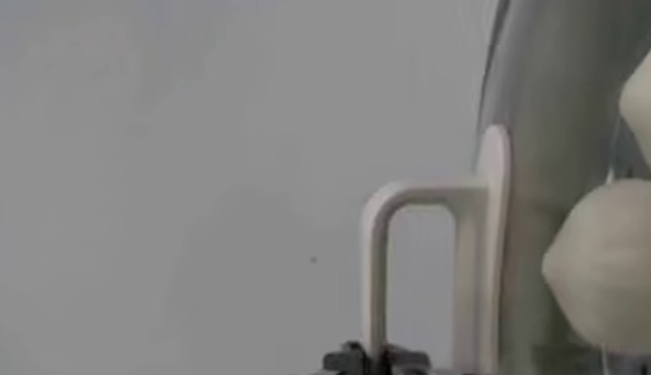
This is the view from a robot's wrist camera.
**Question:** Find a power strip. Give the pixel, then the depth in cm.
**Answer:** No power strip in view

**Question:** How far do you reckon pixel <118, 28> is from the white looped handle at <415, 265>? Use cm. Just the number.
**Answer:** 32

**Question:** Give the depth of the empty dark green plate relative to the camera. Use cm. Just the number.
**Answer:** Not in the image

